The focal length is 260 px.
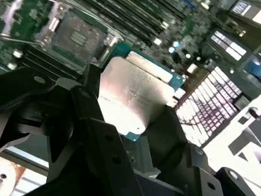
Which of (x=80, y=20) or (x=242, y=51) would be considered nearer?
(x=242, y=51)

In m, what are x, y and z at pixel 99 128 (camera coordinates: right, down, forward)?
(-0.011, 0.011, 0.088)

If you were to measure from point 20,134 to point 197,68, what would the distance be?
0.980ft

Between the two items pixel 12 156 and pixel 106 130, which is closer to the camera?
pixel 106 130

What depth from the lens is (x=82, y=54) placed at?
35.2 cm

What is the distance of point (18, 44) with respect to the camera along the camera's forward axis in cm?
34.0

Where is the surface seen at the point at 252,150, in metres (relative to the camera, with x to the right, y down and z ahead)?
(0.222, 0.096, 0.473)

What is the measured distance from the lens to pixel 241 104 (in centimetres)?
24.3

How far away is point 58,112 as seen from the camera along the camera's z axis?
0.343 feet

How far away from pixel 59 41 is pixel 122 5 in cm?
9.5

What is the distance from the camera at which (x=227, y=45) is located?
0.30m

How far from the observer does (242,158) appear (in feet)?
1.60

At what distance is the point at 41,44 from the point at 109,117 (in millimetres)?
229

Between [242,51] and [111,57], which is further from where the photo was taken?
[242,51]

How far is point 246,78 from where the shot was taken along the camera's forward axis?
0.872 ft

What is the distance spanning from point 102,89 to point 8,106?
0.07 metres

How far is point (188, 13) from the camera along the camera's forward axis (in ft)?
1.11

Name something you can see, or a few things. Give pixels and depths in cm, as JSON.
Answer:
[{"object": "green motherboard", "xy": [162, 0], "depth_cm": 32.8}, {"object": "cpu", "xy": [137, 93], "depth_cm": 14.8}]
